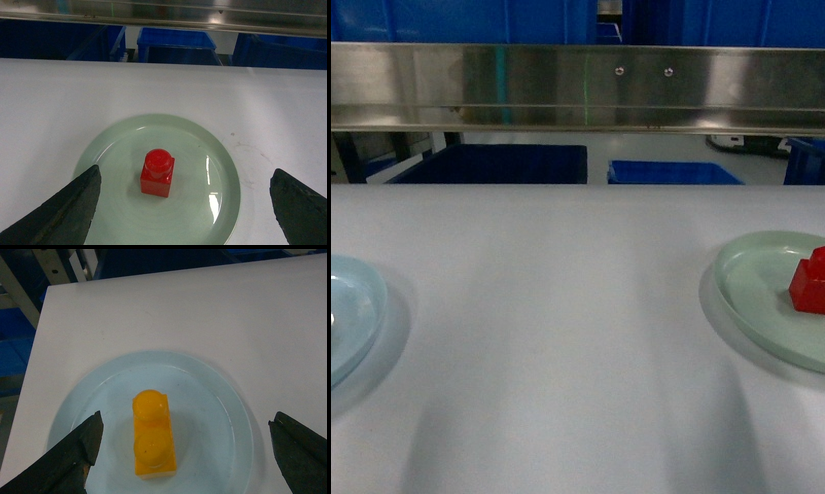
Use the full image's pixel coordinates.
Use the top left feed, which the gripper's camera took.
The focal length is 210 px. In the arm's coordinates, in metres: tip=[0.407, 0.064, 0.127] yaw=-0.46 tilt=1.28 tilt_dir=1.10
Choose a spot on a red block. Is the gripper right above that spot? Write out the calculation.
Red block: at (157, 173)
Going straight down, the gripper lands at: (169, 244)
Error right in the image ~ -0.015 m
Error up in the image ~ 0.048 m
Image right, in the arm's axes = (cos(yaw), sin(yaw)) = (cos(-0.46), sin(-0.46)) = (0.896, -0.444)
Image up, in the arm's axes = (-sin(yaw), cos(yaw)) = (0.444, 0.896)
Move = error right * image right + error up * image up = -0.015 * (0.896, -0.444) + 0.048 * (0.444, 0.896) = (0.008, 0.050) m
Goal = tip + move = (0.407, 0.064) + (0.008, 0.050) = (0.415, 0.114) m
Distance to move = sqrt(0.008**2 + 0.050**2) = 0.051 m
Lined up (within 0.02 m)? 0.051 >= 0.02, so no
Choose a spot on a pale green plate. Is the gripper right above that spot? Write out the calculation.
Pale green plate: at (209, 143)
Going straight down, the gripper lands at: (169, 244)
Error right in the image ~ 0.051 m
Error up in the image ~ 0.118 m
Image right, in the arm's axes = (cos(yaw), sin(yaw)) = (cos(-0.46), sin(-0.46)) = (0.896, -0.444)
Image up, in the arm's axes = (-sin(yaw), cos(yaw)) = (0.444, 0.896)
Move = error right * image right + error up * image up = 0.051 * (0.896, -0.444) + 0.118 * (0.444, 0.896) = (0.098, 0.083) m
Goal = tip + move = (0.407, 0.064) + (0.098, 0.083) = (0.505, 0.147) m
Distance to move = sqrt(0.098**2 + 0.083**2) = 0.128 m
Lined up (within 0.02 m)? 0.128 >= 0.02, so no
